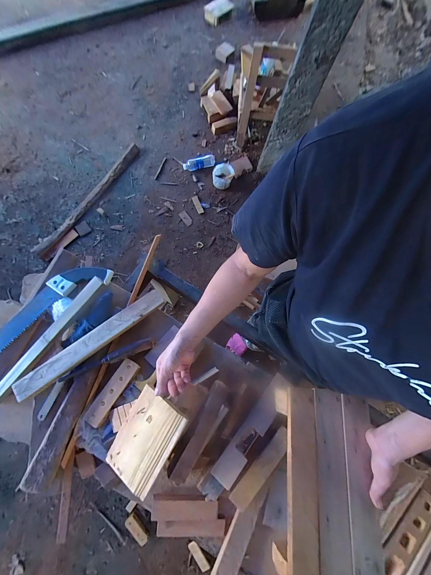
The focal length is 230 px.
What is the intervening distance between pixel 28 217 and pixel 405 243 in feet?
6.130

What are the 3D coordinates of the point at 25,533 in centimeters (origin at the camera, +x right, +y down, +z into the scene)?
(-88.7, 114.3, 98.9)

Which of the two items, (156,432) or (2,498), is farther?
(2,498)

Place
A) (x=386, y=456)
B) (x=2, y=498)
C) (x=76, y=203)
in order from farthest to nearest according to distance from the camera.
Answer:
(x=76, y=203) → (x=2, y=498) → (x=386, y=456)

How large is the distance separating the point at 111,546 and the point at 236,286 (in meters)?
1.447

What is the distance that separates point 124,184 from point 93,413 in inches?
55.25

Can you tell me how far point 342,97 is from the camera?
6.243ft

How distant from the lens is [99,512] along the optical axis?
3.370 feet

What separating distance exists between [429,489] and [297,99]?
1.492m

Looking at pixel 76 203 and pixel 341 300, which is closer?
pixel 341 300

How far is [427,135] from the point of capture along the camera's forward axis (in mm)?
152

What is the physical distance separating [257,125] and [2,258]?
6.183 feet

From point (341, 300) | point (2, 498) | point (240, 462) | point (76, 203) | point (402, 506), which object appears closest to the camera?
point (341, 300)

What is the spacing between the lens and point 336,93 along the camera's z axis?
1.868m

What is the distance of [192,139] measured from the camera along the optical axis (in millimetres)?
1599

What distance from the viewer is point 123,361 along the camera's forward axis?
56.6 centimetres

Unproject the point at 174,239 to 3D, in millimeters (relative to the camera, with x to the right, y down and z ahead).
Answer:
(-261, -297, 1422)

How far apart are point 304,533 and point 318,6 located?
1477 millimetres

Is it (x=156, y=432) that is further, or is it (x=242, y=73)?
(x=242, y=73)

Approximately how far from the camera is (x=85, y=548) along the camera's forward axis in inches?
39.42

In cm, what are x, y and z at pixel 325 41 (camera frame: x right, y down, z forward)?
(41.0, -91.6, 88.4)

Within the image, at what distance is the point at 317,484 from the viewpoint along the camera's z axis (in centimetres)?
42.0

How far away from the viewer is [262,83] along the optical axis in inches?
50.20
